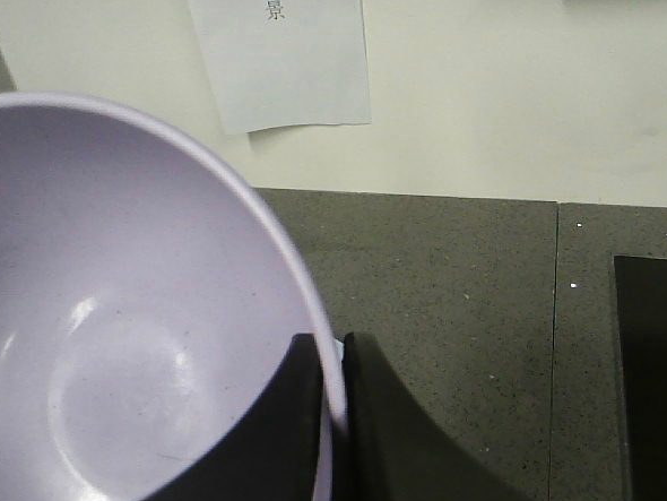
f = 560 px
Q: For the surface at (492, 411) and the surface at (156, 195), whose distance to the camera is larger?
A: The more distant is the surface at (492, 411).
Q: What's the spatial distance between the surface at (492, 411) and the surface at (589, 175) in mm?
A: Approximately 357 millimeters.
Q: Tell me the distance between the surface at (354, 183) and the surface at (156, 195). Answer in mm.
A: Looks like 703 millimeters.
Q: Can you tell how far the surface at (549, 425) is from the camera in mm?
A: Somewhere near 505 millimeters.
